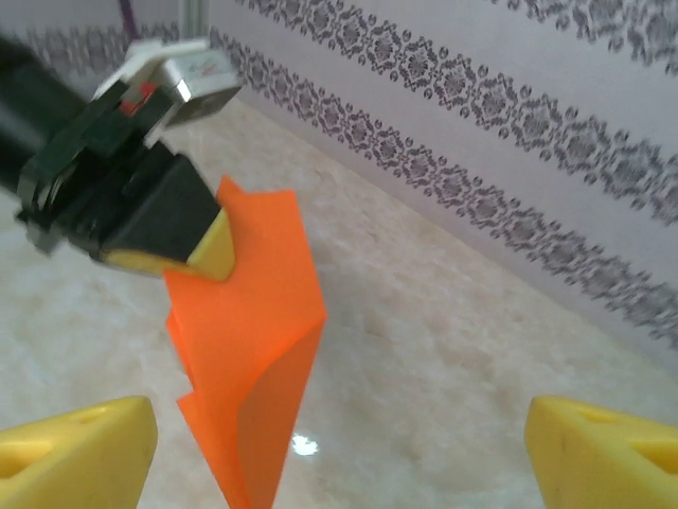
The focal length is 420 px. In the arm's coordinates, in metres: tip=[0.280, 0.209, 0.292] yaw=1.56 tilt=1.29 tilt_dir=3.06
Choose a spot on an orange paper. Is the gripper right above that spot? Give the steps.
Orange paper: at (246, 333)
Going straight down, the gripper lands: below the picture
Gap right in the picture ≈ -0.027 m
Gap up in the picture ≈ 0.095 m
Picture right, in the arm's axes = (cos(yaw), sin(yaw)) = (cos(1.56), sin(1.56)) = (0.011, 1.000)
Picture up, in the arm's axes = (-sin(yaw), cos(yaw)) = (-1.000, 0.011)
Move = gap right · picture right + gap up · picture up = -0.027 · (0.011, 1.000) + 0.095 · (-1.000, 0.011) = (-0.095, -0.026) m
Goal = tip + move = (0.280, 0.209) + (-0.095, -0.026) = (0.185, 0.183) m
Length of the move = √((-0.095)² + (-0.026)²) = 0.098 m
Lined up (within 0.02 m)? 0.098 ≥ 0.02, so no
